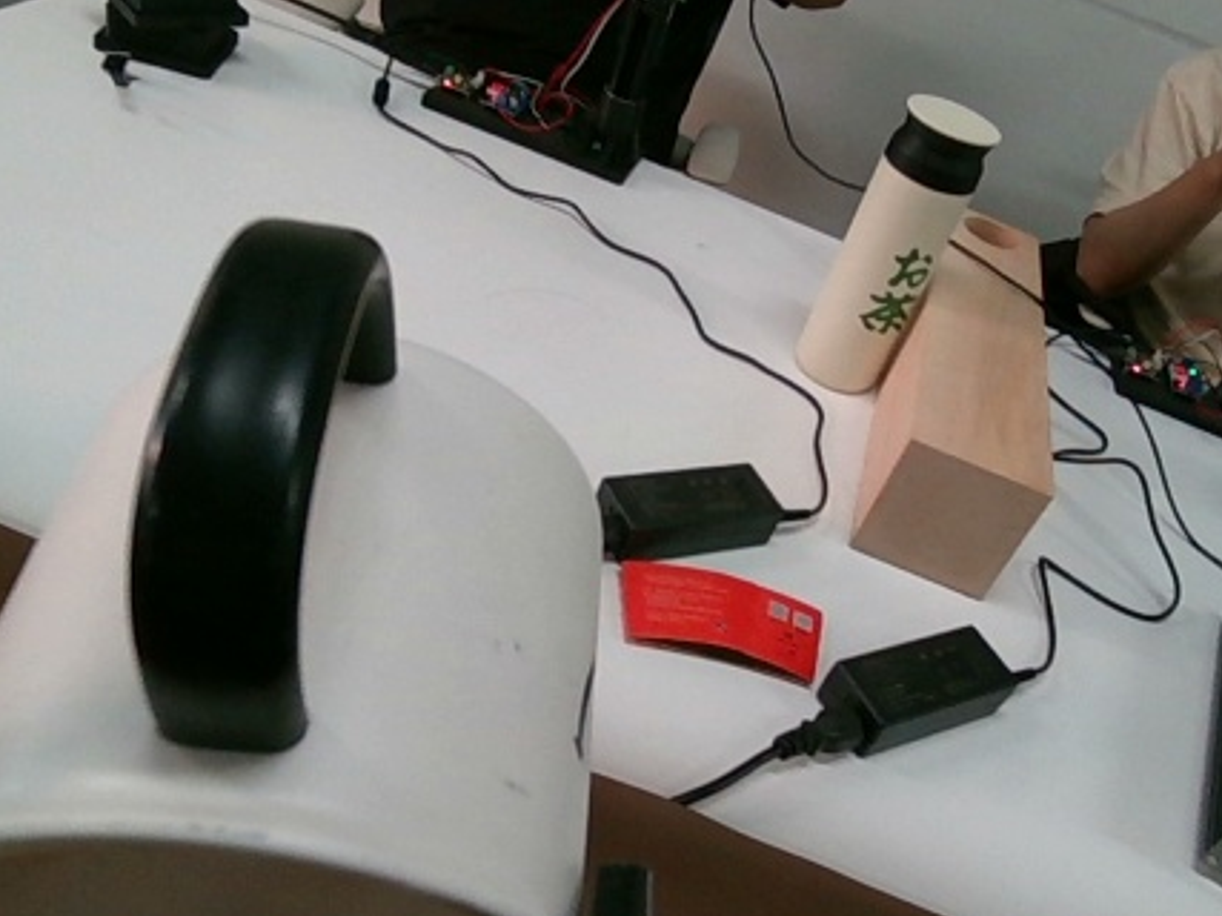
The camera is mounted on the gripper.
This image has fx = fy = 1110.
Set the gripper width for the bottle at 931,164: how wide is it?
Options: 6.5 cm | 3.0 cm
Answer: 6.5 cm
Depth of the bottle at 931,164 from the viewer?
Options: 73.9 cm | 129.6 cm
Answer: 73.9 cm
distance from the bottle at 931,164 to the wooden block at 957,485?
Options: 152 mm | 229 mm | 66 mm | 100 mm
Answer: 229 mm
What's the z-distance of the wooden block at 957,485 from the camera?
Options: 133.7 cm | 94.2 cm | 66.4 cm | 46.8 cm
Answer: 66.4 cm
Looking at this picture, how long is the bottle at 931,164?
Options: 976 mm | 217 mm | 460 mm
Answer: 217 mm
